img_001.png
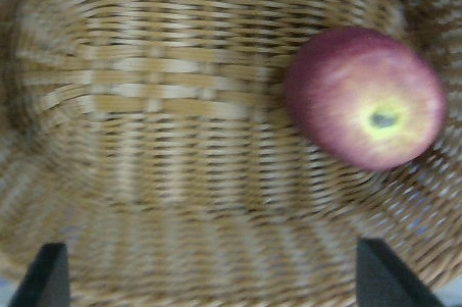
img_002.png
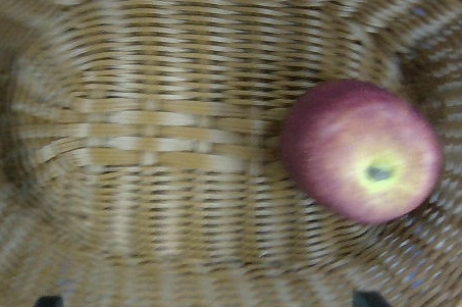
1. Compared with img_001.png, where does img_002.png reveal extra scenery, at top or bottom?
Top.
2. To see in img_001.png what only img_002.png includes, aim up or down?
Up.
